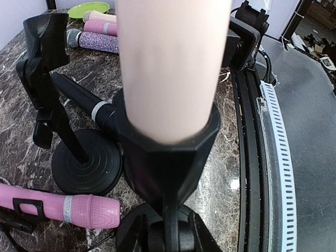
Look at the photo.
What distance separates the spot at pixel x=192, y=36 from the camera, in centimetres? 4.0 cm
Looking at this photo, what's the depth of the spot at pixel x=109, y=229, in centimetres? 20.9 cm
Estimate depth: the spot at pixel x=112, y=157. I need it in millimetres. 246 mm
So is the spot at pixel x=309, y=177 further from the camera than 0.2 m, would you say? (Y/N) Y
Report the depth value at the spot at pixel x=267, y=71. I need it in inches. 17.2 in
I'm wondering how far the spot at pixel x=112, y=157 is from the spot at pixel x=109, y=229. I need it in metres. 0.103 m
